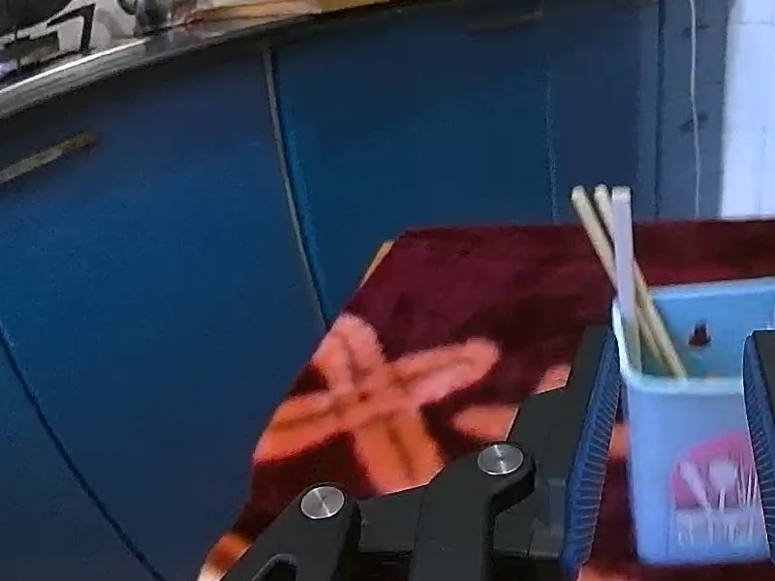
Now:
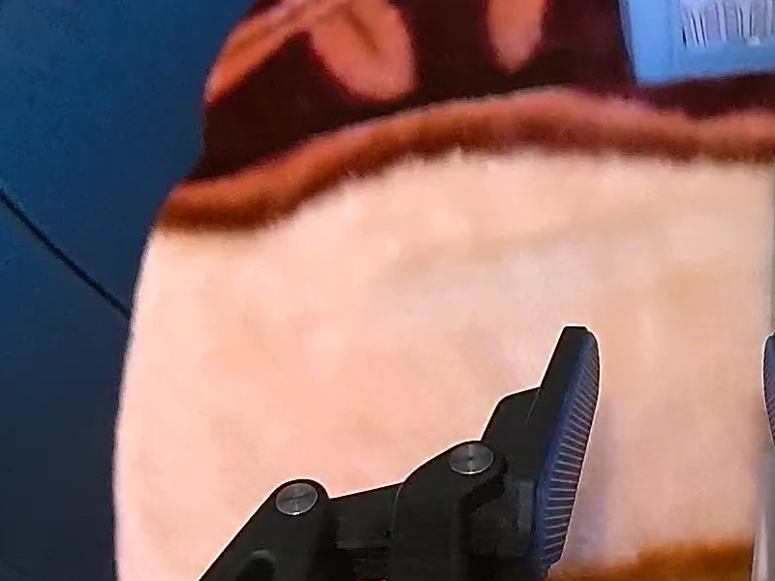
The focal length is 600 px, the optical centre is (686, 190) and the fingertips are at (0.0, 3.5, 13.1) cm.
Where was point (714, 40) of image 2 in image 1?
[703, 542]
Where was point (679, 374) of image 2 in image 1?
out of view
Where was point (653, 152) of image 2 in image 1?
out of view
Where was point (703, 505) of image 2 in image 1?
out of view
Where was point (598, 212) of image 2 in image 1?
out of view
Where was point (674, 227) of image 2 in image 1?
out of view
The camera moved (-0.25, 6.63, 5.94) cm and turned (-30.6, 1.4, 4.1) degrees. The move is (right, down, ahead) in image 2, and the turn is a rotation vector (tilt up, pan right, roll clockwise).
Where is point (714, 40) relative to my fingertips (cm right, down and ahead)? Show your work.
In image 1: (703, 542)
Lens distortion: too large to triangulate
Depth: about 20.4 cm
Right of the camera = (x - centre x) * depth / focal length = (714 - 686) * 20.4 / 600 = 1.0 cm
Down from the camera = (y - centre y) * depth / focal length = (40 - 190) * 20.4 / 600 = -5.1 cm
Offset = (right, down, depth) - fingertips = (1.0, -5.1, 20.4) - (0.0, 3.5, 13.1) = (1.0, -8.6, 7.3) cm
Would the fingertips close on that exact spot? no
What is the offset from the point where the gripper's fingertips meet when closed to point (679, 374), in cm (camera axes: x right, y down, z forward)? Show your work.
In image 1: out of view, so can't triangulate
Depth: about 14.7 cm
Right of the camera: about -0.2 cm
Down from the camera: about 4.7 cm
Offset = (right, down, depth) - fingertips = (-0.2, 4.7, 14.7) - (0.0, 3.5, 13.1) = (-0.2, 1.2, 1.6) cm
Would the fingertips close on that exact spot? maybe
